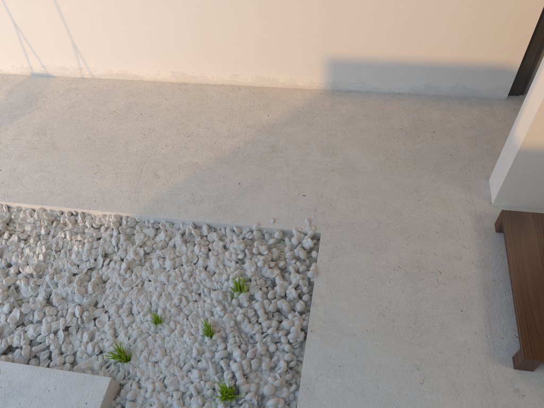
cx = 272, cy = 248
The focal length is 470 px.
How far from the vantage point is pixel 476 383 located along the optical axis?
1.73m

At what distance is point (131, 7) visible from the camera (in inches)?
102

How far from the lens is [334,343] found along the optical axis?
6.10ft

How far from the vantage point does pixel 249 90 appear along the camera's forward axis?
2.87 metres

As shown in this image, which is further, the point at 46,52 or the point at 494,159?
the point at 46,52

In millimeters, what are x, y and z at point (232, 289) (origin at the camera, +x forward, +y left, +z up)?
(1997, 169, -177)

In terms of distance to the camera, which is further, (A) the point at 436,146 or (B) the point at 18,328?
(A) the point at 436,146

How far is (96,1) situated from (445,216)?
7.24 ft

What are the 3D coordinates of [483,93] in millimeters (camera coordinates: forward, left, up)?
(2663, -1202, 878)

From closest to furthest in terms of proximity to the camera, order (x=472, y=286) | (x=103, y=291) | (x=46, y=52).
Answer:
(x=472, y=286), (x=103, y=291), (x=46, y=52)

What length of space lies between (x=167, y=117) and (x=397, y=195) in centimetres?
141

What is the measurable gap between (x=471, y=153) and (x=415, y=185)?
1.26 feet

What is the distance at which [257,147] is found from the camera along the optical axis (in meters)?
2.56

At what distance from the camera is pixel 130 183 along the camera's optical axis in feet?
8.07

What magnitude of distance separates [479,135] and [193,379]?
192cm

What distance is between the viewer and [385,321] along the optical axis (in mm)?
1902

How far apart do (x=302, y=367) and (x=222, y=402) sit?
0.34 metres

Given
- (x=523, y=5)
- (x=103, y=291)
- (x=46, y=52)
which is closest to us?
(x=103, y=291)

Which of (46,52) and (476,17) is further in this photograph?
(46,52)

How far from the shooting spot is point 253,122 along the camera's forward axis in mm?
2681

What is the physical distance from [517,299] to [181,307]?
136 centimetres

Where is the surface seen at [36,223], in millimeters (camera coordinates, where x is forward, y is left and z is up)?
(2388, 1197, 124)

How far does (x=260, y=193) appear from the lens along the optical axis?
2360mm
